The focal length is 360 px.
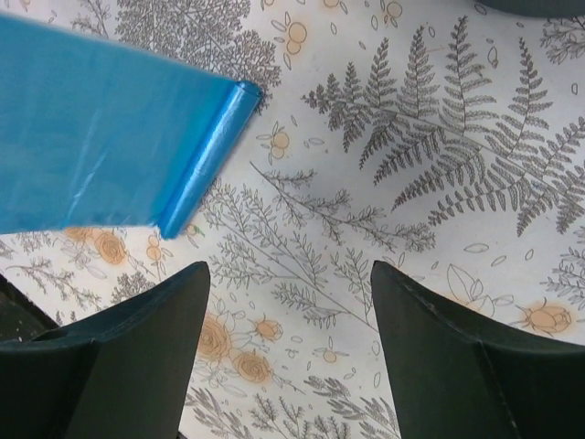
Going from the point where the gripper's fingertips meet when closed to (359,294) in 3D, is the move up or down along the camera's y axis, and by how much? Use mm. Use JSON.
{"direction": "down", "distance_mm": 26}

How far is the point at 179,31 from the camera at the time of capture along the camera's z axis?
22.1 centimetres

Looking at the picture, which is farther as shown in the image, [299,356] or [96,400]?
[299,356]

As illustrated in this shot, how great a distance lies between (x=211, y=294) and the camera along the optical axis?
267 millimetres

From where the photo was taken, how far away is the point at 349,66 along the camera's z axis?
7.70 inches

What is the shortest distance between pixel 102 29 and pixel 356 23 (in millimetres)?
169

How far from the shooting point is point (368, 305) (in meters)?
0.230

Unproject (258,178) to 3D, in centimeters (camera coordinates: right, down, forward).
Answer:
(-2.2, -2.9, 23.0)

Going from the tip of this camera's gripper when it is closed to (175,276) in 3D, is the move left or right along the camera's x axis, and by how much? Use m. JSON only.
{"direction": "left", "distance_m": 0.039}

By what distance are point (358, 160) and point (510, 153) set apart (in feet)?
0.255

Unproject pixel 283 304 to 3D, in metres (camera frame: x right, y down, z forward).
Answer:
(-0.006, 0.056, 0.250)

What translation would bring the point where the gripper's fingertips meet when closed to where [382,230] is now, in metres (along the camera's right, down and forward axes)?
(0.055, -0.015, 0.065)

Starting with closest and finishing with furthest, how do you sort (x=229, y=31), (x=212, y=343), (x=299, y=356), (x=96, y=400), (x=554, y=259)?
(x=96, y=400) → (x=554, y=259) → (x=229, y=31) → (x=299, y=356) → (x=212, y=343)

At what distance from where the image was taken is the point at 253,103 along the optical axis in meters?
0.209

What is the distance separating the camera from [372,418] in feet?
0.826

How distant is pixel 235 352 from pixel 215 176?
135 mm

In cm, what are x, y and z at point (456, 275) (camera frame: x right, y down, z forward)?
(9.5, 3.0, 20.7)

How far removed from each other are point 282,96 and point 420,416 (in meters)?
0.177

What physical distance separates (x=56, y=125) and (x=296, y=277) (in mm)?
157

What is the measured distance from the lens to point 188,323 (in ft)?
0.398

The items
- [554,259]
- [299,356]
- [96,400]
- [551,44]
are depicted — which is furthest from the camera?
[299,356]

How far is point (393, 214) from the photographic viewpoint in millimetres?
209

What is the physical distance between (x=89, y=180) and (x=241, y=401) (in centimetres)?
20.5

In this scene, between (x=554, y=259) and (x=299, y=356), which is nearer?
(x=554, y=259)

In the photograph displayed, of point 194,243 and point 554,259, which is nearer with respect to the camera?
point 554,259

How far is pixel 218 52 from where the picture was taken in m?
0.217

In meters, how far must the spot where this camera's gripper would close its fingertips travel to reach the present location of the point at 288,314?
0.111
